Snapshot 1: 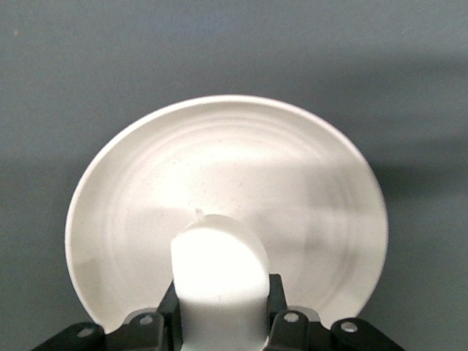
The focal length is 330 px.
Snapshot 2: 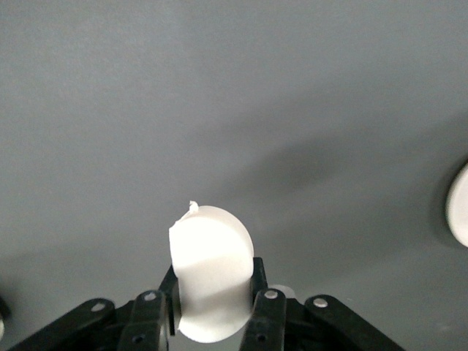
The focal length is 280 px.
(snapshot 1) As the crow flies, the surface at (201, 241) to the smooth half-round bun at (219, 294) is 2.3 cm.
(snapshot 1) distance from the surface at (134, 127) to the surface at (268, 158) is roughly 8.1 cm
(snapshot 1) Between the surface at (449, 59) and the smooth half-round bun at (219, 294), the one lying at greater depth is the surface at (449, 59).
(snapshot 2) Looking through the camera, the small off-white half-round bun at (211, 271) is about 13.8 cm away.
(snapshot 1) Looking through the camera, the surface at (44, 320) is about 24.9 cm away.
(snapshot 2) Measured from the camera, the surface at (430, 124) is 41.8 cm away.
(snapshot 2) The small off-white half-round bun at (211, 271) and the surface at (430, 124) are 43.0 cm apart.
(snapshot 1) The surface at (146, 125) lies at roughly 18.2 cm from the camera.
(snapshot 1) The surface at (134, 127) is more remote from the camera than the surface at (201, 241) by 4.8 cm.
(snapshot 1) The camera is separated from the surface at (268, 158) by 20.6 cm.
